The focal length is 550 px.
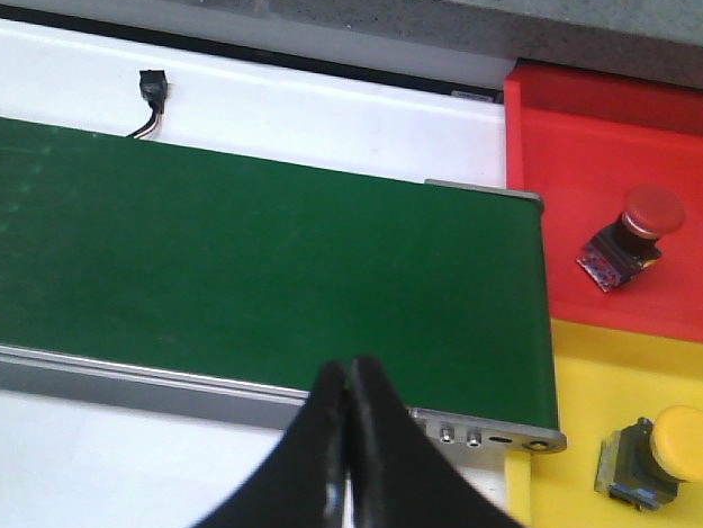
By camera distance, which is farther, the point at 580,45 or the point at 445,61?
the point at 445,61

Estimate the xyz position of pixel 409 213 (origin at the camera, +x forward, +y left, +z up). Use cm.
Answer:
(34.3, -3.6, 3.1)

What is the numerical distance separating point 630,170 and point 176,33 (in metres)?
0.424

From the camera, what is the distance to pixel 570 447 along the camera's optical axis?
346 mm

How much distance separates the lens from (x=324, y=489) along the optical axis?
0.070 m

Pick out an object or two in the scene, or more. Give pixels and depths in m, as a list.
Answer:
- small black connector (152, 89): 0.462 m
- yellow button (665, 450): 0.276 m
- red tray (587, 130): 0.502 m
- red button (631, 235): 0.366 m
- yellow tray (587, 378): 0.369 m

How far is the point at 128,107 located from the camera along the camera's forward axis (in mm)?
463

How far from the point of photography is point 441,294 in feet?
1.035

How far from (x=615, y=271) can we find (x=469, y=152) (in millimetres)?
154

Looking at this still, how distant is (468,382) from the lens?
28.9cm

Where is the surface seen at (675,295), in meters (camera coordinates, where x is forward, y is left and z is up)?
(0.412, -0.238, -0.023)

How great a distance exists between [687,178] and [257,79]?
38.7 centimetres

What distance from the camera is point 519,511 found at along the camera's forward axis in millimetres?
296

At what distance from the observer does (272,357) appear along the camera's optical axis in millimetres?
286

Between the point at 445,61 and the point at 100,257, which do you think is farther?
the point at 445,61

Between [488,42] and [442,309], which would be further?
[488,42]

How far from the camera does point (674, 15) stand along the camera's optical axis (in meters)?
0.449

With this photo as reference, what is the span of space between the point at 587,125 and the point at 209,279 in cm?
37.8
